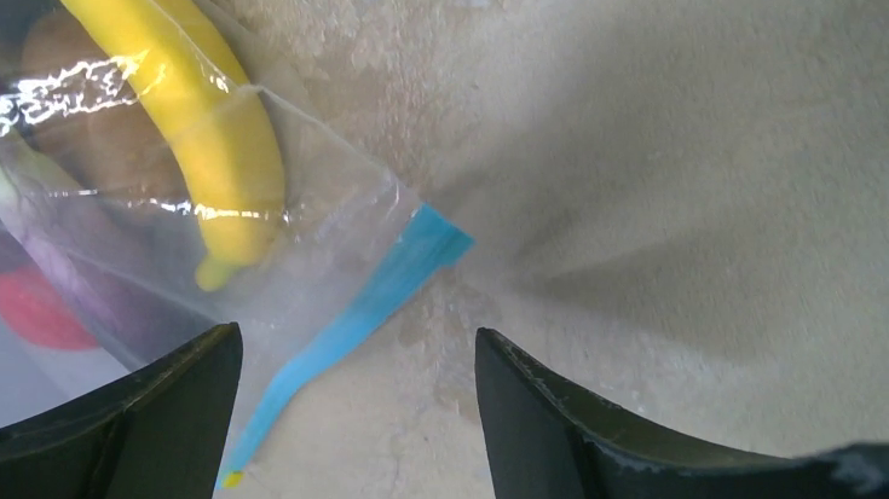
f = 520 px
1. Which side of the image would the bag near (139, 193) move toward on its way to the teal zipper strip near (431, 247), the left or the right?
right
2. Is the yellow banana near (143, 18) to the left of the fingers? Answer yes or no.
yes
3. With the yellow banana near (143, 18) as the fixed target, is the teal zipper strip near (431, 247) moved down or up in the image?
up
